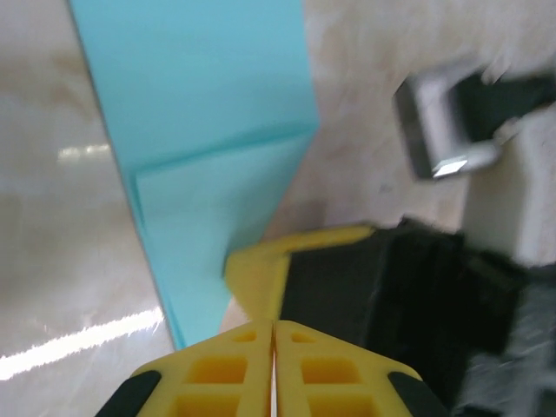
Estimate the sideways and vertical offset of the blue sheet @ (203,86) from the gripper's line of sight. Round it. 1 inch to the left; 2 inches up
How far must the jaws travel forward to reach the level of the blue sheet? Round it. 3 inches
